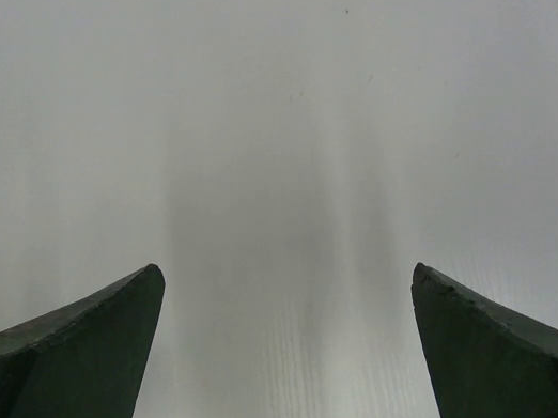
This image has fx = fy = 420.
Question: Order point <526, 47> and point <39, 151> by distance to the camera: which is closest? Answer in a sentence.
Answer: Of point <526, 47> and point <39, 151>, nearest the camera position is point <526, 47>.

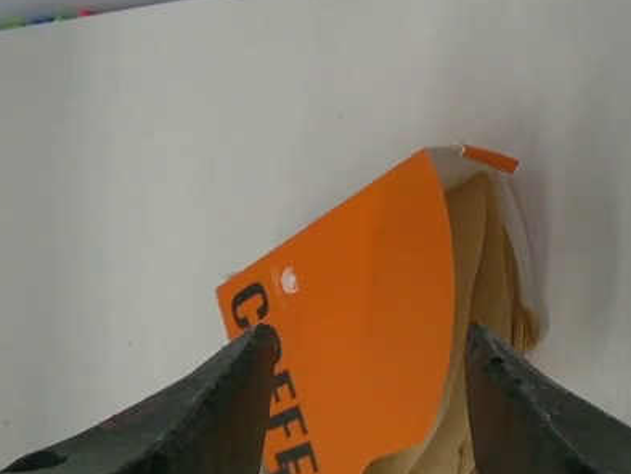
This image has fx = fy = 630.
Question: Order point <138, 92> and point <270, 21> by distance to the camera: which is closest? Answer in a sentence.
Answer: Of point <138, 92> and point <270, 21>, nearest the camera position is point <270, 21>.

